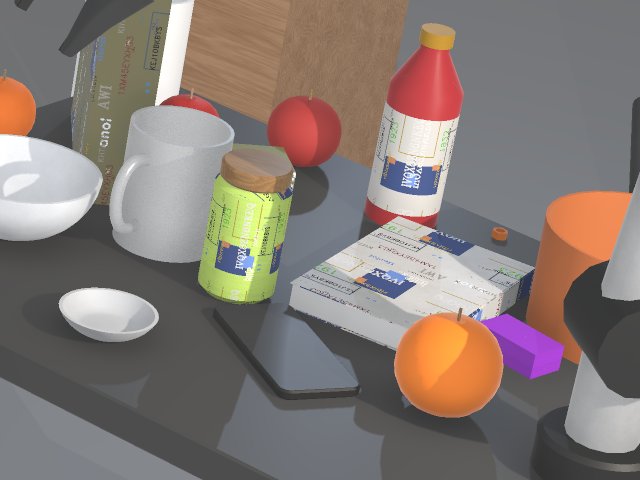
Between the point at 381,155 and the bowl at 108,314, the distance is 0.36 m.
The phone at 285,351 and the block at 525,347 are 0.20 m apart.
Out of the point at 200,16 and the bowl at 108,314, closest to the camera is the bowl at 108,314.
